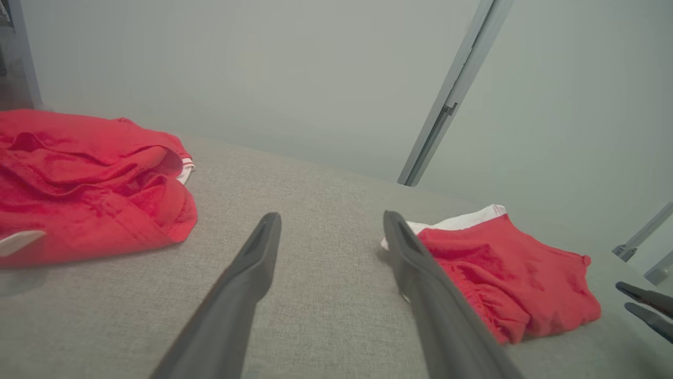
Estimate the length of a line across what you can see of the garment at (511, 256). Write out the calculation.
Actual size ≈ 18.4 cm
Opposite edges: (476, 212), (568, 330)
Size in pixels = sqrt((568 - 476)^2 + (330 - 212)^2) = 150 px
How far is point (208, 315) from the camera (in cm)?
6.1
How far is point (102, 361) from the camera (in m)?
0.139
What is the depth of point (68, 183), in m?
0.196
